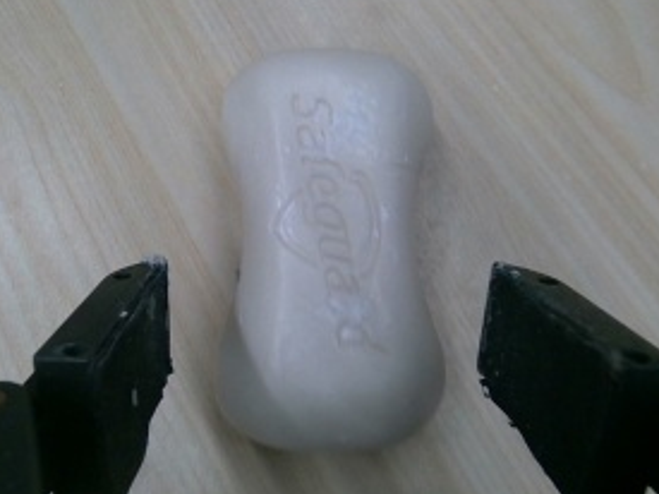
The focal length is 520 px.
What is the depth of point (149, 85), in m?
0.149
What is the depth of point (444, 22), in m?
0.153
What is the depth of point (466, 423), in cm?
13.6
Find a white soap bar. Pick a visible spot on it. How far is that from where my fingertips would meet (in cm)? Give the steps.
Where the fingertips would meet: pixel (315, 286), depth: about 11.2 cm
White soap bar: pixel (329, 358), depth: about 10.8 cm
Forward = object depth - fingertip depth = 10.8 - 11.2 = -0.4 cm
Right of the fingertips: about 0.2 cm
Down from the fingertips: about 1.5 cm
Distance = sqrt(forward^2 + right^2 + down^2) = sqrt((-0.4)^2 + 0.2^2 + 1.5^2) = 1.6 cm
